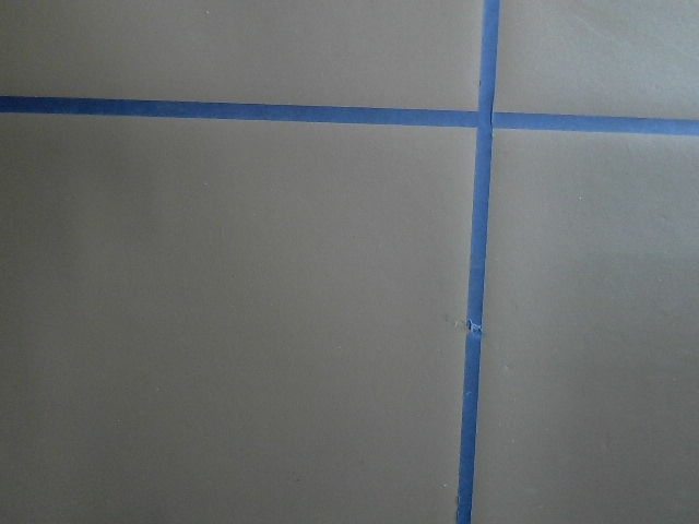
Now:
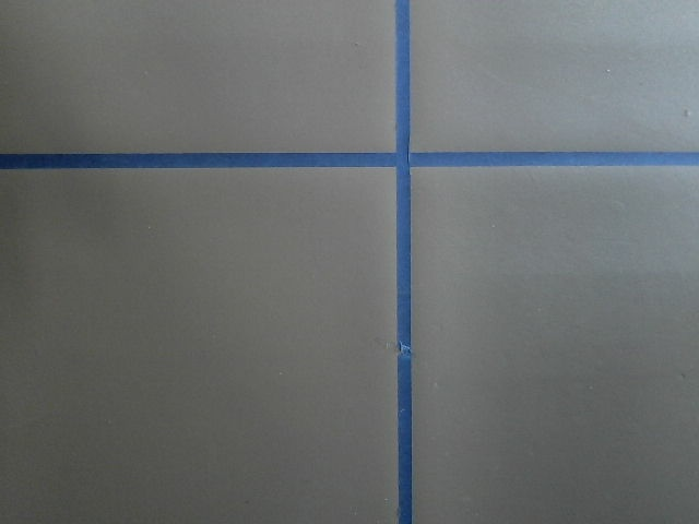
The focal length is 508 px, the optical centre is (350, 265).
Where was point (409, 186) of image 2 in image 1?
[490, 149]
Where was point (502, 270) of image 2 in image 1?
[587, 246]
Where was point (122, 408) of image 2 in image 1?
[171, 376]
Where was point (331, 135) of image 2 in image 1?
[407, 90]
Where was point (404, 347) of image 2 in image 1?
[474, 326]
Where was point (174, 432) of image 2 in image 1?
[224, 404]
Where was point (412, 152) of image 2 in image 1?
[496, 111]
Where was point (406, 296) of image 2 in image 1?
[480, 270]
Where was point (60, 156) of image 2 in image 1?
[113, 102]
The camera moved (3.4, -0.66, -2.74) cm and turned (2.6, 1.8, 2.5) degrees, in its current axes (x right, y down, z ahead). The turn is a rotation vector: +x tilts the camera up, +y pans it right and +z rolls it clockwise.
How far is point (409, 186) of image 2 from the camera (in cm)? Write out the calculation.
Match in image 1: (490, 149)
Lens distortion: small
Corrected for the turn = (490, 149) rotated by (-2.6, -1.8, -2.5) degrees = (467, 168)
Parallax in x = 467 - 409 = 58 px
Pixels from centre = 467 - 350 = 117 px
Depth = (focal length · move right - pixels from centre · move ahead) / parallax = (508 · 3.4 - 117 · (-2.74)) / 58 = (1727.2 - (-320.58)) / 58 = 2047.78 / 58 = 35.3 cm
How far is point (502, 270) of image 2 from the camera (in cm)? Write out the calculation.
Match in image 1: (587, 246)
Lens distortion: small
Corrected for the turn = (587, 246) rotated by (-2.6, -1.8, -2.5) degrees = (567, 259)
Parallax in x = 567 - 502 = 65 px
Pixels from centre = 567 - 350 = 217 px
Depth = (focal length · move right - pixels from centre · move ahead) / parallax = (508 · 3.4 - 217 · (-2.74)) / 65 = (1727.2 - (-594.58)) / 65 = 2321.78 / 65 = 35.7 cm
